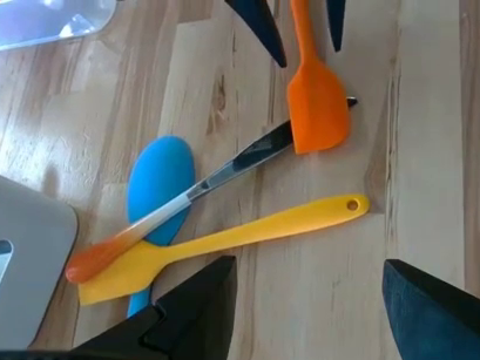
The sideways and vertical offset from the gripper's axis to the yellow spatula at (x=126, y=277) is 11 centimeters left and 7 centimeters down.
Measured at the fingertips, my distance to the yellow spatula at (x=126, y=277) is 19 centimeters.
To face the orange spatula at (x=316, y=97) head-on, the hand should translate 2 centimeters right and 4 centimeters up.
